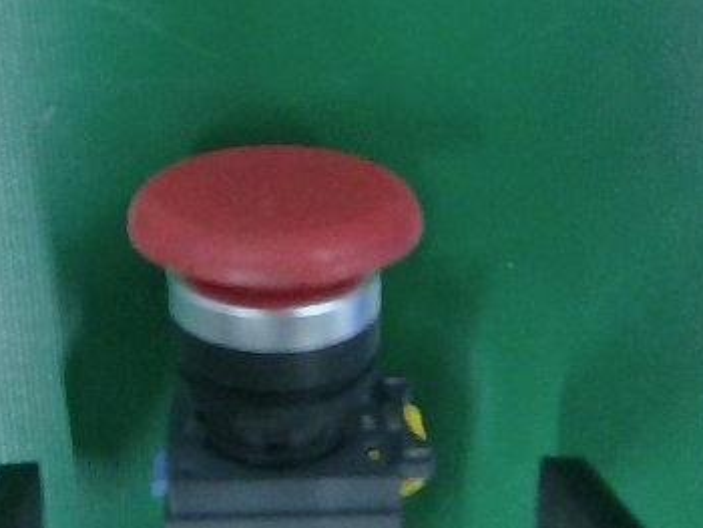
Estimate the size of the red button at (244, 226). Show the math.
Real span ≈ 4.0 cm
Edges: (129, 226), (422, 226)
Span in the image = 422 − 129 = 293 px
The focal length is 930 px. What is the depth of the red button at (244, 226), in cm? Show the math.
Distance = focal length × real span / span in the image = 930 × 4.0 / 293 = 12.7 cm
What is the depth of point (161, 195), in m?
0.132
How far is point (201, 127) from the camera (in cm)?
14.6
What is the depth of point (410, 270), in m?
0.151
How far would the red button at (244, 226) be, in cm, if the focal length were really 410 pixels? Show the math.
Distance = focal length × real span / span in the image = 410 × 4.0 / 293 = 5.6 cm
